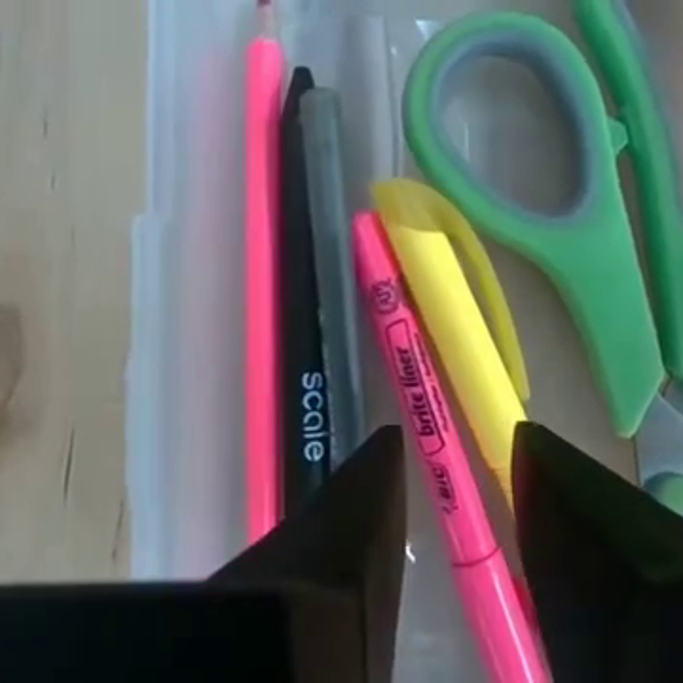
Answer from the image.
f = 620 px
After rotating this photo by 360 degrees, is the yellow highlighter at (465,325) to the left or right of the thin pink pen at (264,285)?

right

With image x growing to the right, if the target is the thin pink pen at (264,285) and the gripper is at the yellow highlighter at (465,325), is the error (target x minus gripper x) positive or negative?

negative

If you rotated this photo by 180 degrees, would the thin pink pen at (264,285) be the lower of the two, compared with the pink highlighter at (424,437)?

yes

